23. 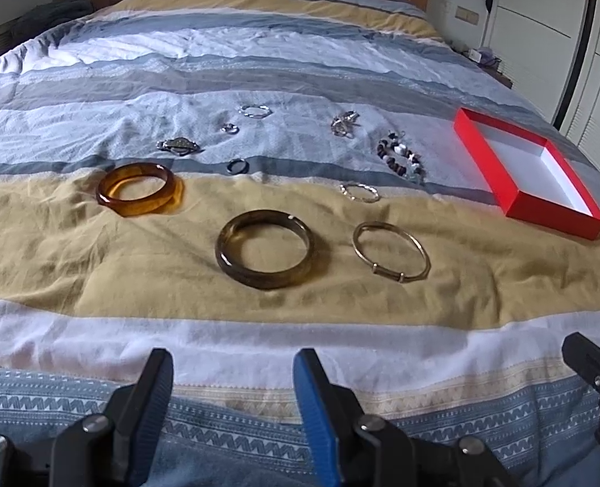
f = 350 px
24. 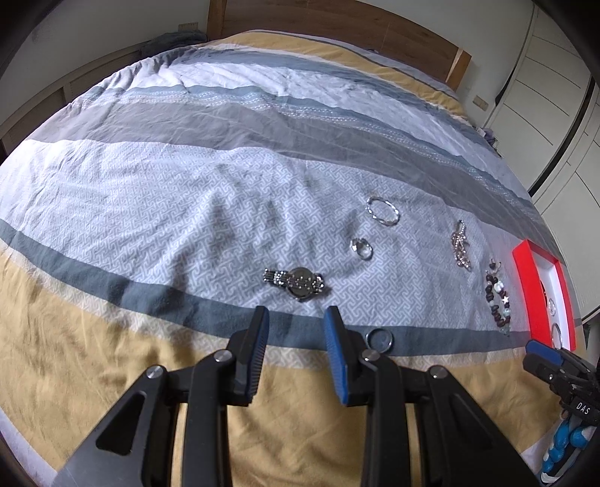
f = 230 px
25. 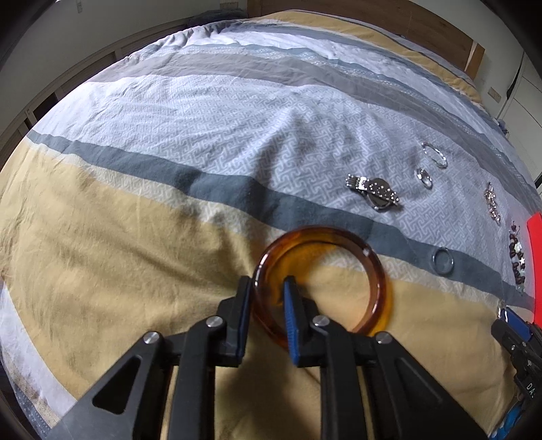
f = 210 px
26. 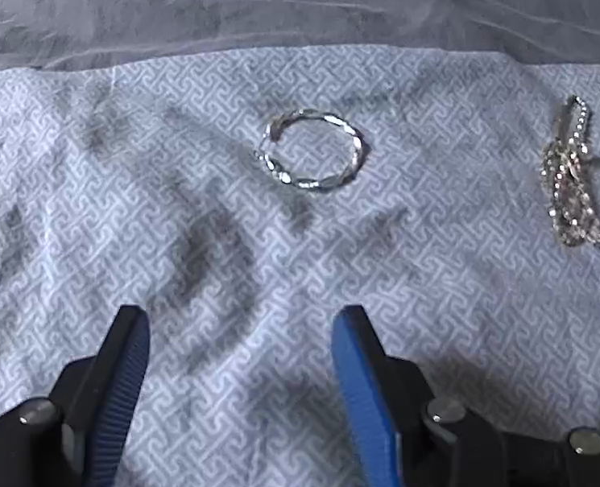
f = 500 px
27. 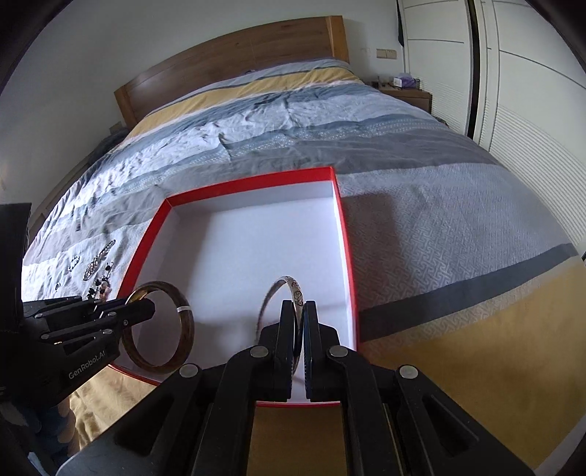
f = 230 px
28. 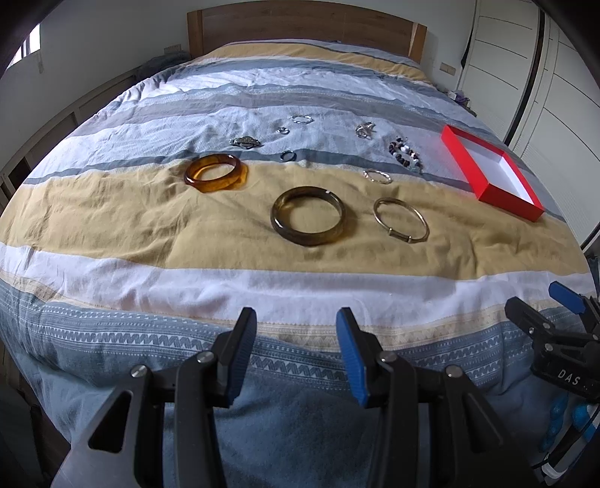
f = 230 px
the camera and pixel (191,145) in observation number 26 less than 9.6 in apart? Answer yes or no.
Yes

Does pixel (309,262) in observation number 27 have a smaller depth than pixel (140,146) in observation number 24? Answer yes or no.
Yes

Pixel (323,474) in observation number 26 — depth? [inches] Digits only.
5

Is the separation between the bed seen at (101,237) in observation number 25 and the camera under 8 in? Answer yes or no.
Yes

